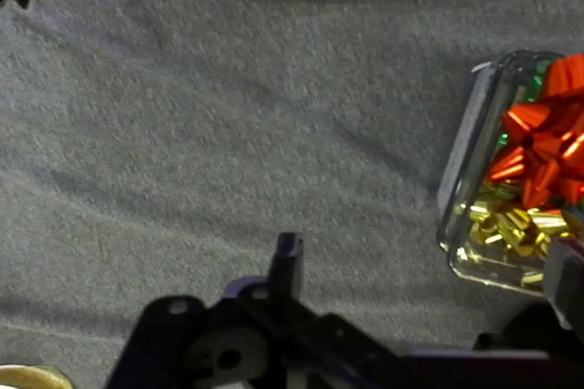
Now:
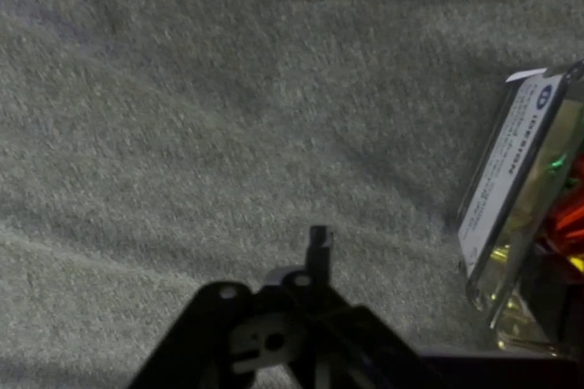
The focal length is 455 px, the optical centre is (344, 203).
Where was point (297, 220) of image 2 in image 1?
[308, 192]
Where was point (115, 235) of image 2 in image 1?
[165, 208]
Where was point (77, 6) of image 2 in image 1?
[133, 29]
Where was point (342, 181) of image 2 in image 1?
[342, 159]
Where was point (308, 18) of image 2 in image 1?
[309, 29]
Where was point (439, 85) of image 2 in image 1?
[418, 77]
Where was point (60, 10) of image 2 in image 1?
[121, 33]
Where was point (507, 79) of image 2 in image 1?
[472, 70]
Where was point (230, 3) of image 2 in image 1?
[248, 20]
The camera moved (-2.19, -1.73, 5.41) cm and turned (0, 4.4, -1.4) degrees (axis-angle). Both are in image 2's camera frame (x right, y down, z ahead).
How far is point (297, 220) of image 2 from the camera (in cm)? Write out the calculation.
Same point in image 1: (308, 192)
Lens distortion: small
With the camera's turn undone = (308, 192) rotated by (0, -4.4, 1.4) degrees = (273, 191)
Shift in y = 191 - 220 = -29 px
Pixels from centre = 191 - 203 = -12 px
Depth = (focal length · move down - pixels from centre · move ahead) / shift = (455 · (-1.73) - (-12) · 5.41) / (-29) = (-787.15 - (-64.92)) / (-29) = -722.23 / (-29) = 24.9 cm
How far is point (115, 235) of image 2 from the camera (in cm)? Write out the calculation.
Same point in image 1: (165, 208)
Lens distortion: small
With the camera's turn undone = (165, 208) rotated by (0, -4.4, 1.4) degrees = (123, 203)
Shift in y = 203 - 235 = -32 px
Pixels from centre = 203 - 203 = 0 px
Depth = (focal length · move down - pixels from centre · move ahead) / shift = (455 · (-1.73) - 0 · 5.41) / (-32) = (-787.15 - 0) / (-32) = -787.15 / (-32) = 24.6 cm
